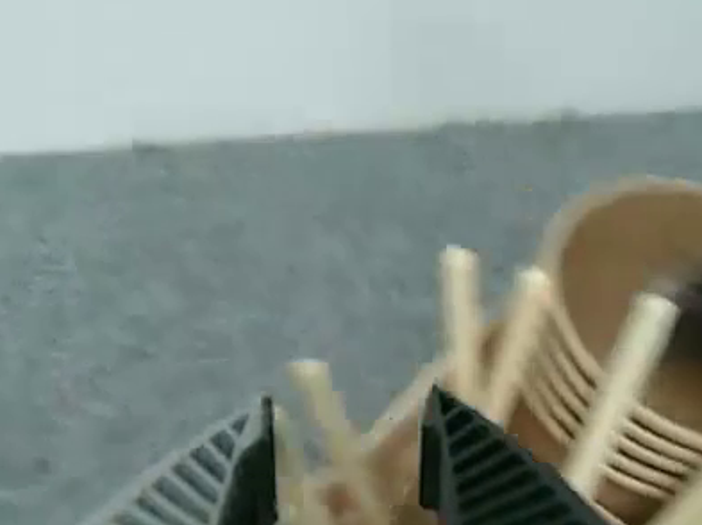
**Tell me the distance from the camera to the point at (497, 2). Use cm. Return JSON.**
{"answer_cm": 49.8}

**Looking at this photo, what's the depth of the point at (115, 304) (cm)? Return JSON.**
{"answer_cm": 31.4}

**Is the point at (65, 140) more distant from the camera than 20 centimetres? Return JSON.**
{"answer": true}

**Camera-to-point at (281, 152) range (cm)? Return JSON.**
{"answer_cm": 38.9}

